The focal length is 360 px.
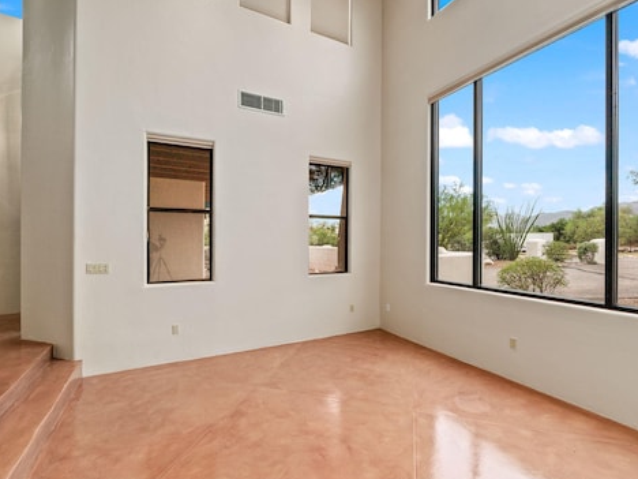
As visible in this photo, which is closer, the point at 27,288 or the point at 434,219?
the point at 27,288

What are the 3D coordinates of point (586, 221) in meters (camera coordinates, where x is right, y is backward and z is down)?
(2.31, -3.07, -0.15)

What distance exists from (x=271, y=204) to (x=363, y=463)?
325 centimetres

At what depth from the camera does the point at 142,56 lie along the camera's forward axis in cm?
401

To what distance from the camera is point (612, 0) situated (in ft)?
9.11

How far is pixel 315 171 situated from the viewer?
17.2 feet

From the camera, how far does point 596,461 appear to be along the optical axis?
7.35 ft

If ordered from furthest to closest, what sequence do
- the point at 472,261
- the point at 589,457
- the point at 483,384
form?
the point at 472,261, the point at 483,384, the point at 589,457

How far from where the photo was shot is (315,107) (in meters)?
5.10

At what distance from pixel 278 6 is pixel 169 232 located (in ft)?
11.1

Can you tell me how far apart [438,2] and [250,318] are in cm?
478

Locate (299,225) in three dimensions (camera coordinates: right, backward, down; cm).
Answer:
(-27, -495, -19)

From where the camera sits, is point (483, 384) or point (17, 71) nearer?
point (483, 384)

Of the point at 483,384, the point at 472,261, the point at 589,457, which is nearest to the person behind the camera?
the point at 589,457

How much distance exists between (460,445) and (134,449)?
220cm

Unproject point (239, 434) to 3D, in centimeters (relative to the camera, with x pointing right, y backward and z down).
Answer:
(-58, -260, 142)

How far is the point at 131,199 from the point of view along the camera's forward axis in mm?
3924

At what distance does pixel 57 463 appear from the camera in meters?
2.25

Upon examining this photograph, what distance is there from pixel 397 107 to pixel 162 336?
4398 mm

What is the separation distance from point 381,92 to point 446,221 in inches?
96.2

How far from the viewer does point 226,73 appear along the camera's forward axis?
447cm

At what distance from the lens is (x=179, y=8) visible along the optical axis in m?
4.22
